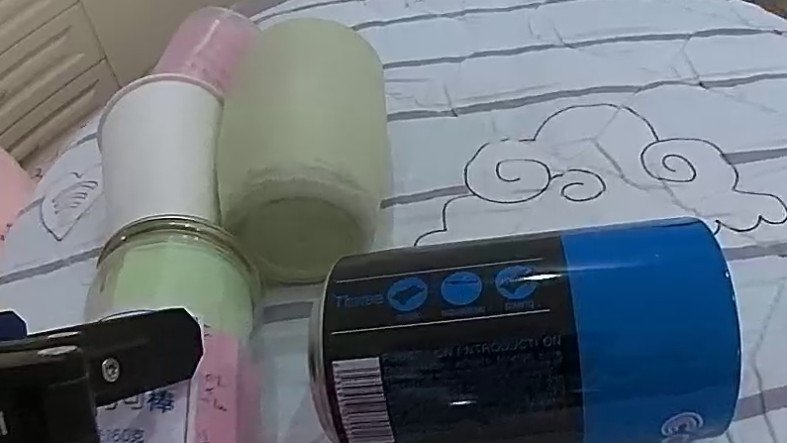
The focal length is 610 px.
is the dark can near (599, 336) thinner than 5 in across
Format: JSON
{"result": true}
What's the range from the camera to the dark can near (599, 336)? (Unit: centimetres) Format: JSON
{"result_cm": 14.5}
